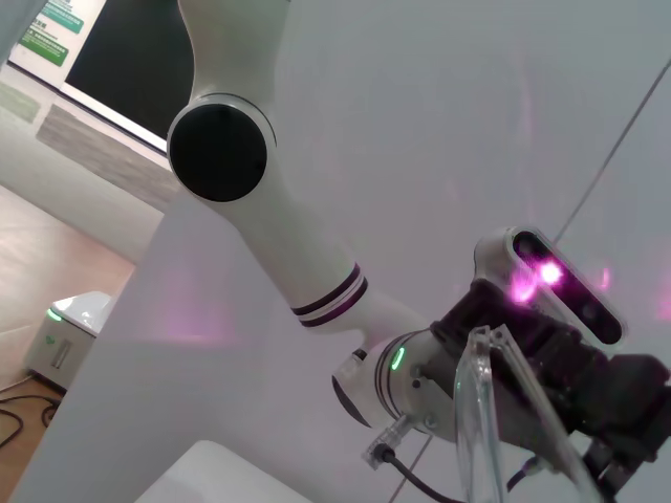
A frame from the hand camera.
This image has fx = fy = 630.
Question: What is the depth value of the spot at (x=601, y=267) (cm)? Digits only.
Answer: 66.2

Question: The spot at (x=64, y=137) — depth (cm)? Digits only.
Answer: 493.5

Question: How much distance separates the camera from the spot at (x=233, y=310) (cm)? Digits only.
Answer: 71.9

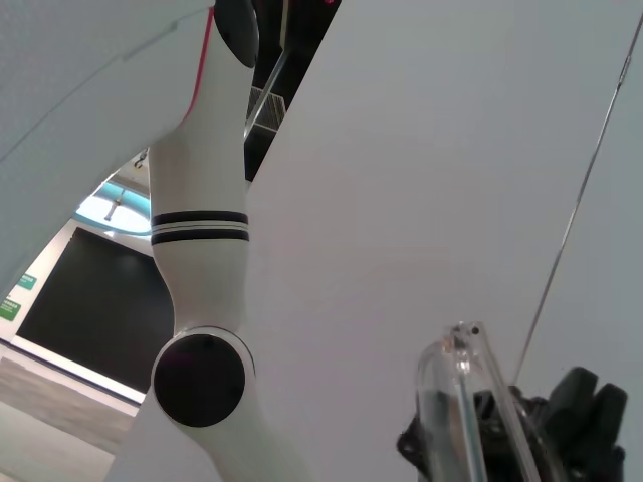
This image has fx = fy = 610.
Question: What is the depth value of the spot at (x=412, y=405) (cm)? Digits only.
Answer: 68.9

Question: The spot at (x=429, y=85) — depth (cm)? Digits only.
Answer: 77.4

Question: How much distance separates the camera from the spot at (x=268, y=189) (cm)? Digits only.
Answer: 76.1

